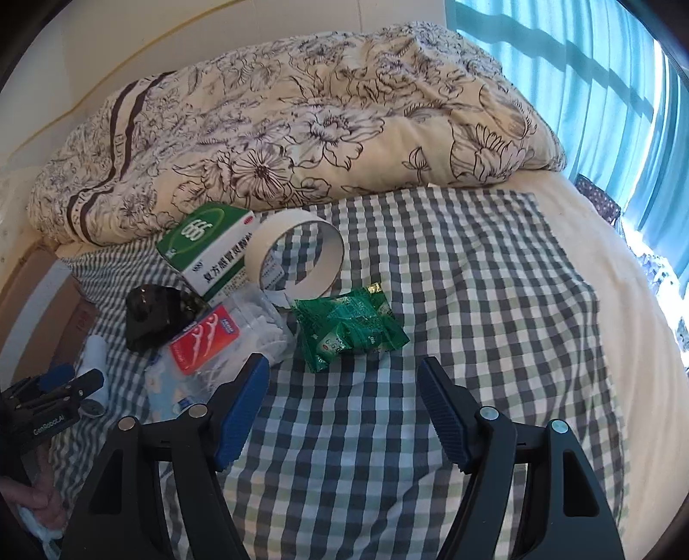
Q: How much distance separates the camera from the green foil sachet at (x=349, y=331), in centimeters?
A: 17.5 cm
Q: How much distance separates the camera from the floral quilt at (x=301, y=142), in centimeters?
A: 30.5 cm
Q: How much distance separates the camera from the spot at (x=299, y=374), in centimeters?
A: 18.7 cm
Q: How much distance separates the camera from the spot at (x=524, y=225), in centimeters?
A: 23.6 cm
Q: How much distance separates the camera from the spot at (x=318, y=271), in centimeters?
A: 25.1 cm
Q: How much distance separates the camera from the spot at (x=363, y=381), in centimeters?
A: 17.8 cm
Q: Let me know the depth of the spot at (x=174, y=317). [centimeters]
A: 21.1 cm
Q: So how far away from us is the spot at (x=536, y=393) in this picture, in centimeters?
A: 13.5 cm
